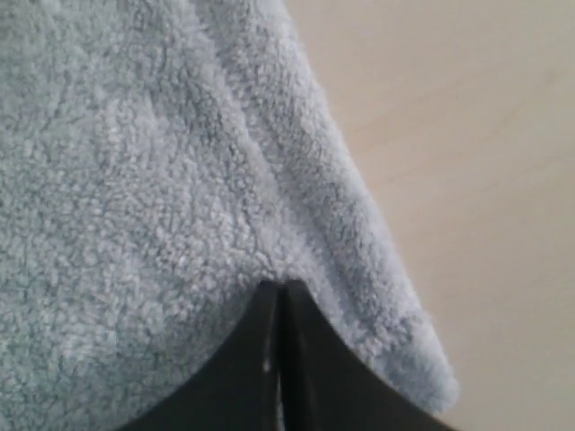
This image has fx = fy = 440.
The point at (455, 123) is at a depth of 13 cm.
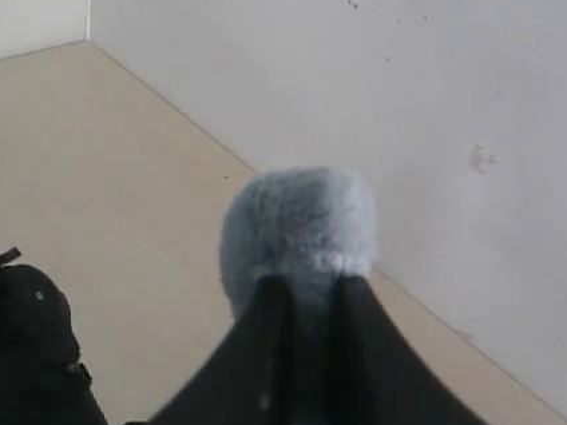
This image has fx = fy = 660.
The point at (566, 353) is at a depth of 74 cm.
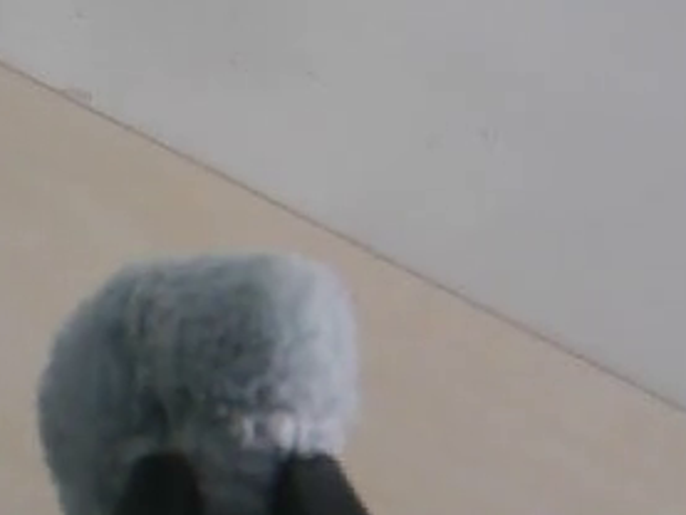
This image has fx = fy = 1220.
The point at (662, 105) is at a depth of 65 cm.
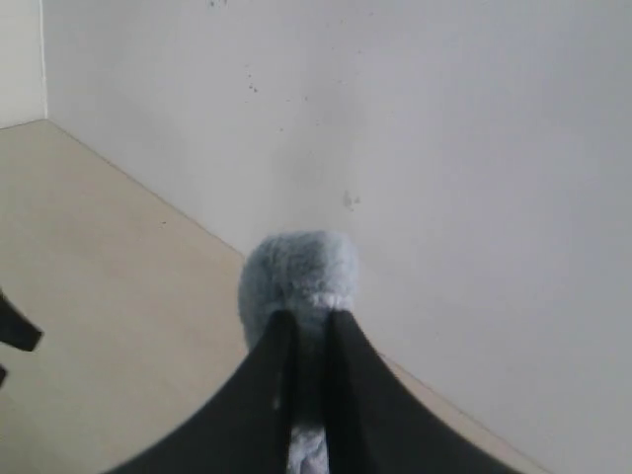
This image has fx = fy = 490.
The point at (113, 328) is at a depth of 73 cm.
